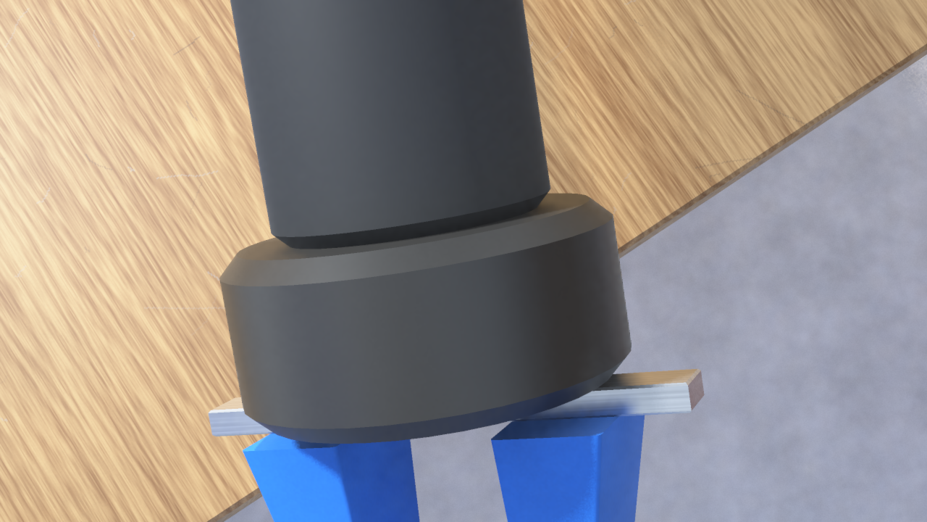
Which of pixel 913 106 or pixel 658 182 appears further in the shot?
pixel 913 106

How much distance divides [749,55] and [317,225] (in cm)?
37.9

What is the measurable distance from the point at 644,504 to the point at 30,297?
81.2 centimetres

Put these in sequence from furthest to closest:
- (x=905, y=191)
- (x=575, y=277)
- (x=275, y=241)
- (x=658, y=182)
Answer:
(x=905, y=191)
(x=658, y=182)
(x=275, y=241)
(x=575, y=277)

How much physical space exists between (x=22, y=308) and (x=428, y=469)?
2.447ft

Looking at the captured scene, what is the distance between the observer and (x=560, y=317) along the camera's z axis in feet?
0.838

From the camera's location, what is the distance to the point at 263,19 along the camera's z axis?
25.9 centimetres

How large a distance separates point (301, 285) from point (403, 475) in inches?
2.88

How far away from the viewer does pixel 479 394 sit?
249 mm

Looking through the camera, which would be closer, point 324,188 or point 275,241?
point 324,188

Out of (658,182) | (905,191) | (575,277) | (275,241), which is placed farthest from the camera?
(905,191)

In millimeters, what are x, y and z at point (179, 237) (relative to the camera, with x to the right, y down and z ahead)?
(-121, -10, 589)

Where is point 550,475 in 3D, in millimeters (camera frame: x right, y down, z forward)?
(17, 41, 265)

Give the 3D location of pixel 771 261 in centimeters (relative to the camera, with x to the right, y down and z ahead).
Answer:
(29.4, 0.0, 132.0)

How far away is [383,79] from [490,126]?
0.074 ft

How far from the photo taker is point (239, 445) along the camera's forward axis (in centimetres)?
57.6

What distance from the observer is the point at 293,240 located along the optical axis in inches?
10.57

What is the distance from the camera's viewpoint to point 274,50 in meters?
0.259

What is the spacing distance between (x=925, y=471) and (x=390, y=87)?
1.150 metres

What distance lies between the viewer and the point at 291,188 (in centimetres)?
26.4

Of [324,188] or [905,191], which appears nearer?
[324,188]

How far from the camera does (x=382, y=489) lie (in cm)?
29.8

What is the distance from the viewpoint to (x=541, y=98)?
597mm
